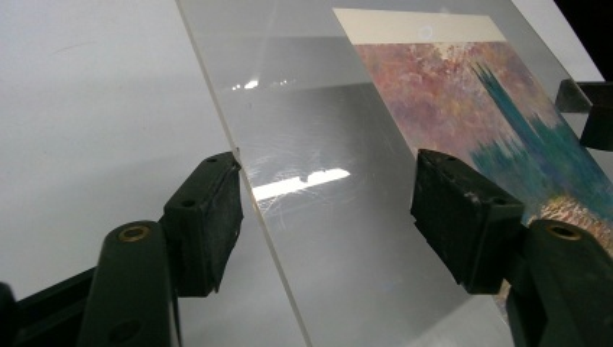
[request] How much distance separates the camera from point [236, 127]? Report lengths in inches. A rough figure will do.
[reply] 6 inches
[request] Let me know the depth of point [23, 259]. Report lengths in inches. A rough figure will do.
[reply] 4 inches
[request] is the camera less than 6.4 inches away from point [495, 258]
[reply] yes
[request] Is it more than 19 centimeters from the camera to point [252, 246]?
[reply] no
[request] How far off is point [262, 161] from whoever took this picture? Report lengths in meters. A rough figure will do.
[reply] 0.15 meters
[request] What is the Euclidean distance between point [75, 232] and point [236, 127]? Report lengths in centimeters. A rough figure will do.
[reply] 8 centimeters
